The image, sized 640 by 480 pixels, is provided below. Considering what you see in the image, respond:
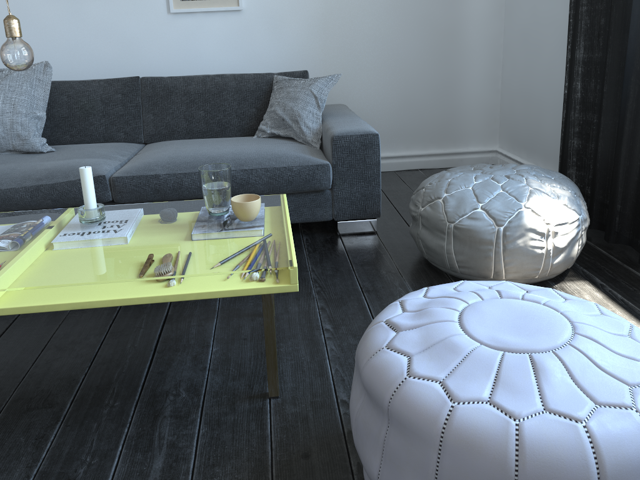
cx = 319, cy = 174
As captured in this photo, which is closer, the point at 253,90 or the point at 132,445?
the point at 132,445

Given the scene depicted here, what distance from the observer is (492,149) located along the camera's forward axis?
3728mm

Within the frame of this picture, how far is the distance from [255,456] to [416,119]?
2.72 m

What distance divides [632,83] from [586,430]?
169 centimetres

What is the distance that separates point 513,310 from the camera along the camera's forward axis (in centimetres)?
108

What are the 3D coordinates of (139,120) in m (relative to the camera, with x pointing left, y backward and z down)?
(1.00, -3.06, -0.30)

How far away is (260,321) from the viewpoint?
1.83m

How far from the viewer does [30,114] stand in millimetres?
2754

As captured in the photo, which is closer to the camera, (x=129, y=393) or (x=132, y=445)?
(x=132, y=445)

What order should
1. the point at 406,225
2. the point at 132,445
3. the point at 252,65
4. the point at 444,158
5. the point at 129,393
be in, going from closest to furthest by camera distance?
1. the point at 132,445
2. the point at 129,393
3. the point at 406,225
4. the point at 252,65
5. the point at 444,158

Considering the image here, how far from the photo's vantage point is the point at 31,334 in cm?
180

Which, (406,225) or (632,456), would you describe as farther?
(406,225)

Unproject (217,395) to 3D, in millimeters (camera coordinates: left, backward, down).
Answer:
(274, -1466, 588)

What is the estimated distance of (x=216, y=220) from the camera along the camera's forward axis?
1100cm

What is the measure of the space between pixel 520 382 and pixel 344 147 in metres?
1.64

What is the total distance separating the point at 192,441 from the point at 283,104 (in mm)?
1871

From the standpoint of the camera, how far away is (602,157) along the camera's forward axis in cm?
235

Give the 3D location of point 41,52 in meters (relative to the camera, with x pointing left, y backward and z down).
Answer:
(1.67, -3.30, -0.73)

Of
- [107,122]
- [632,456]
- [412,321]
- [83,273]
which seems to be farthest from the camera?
[83,273]

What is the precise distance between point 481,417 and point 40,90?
2.75 meters

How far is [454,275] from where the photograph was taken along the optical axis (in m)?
2.10

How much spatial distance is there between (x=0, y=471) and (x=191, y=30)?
263 centimetres

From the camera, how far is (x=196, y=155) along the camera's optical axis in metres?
2.52
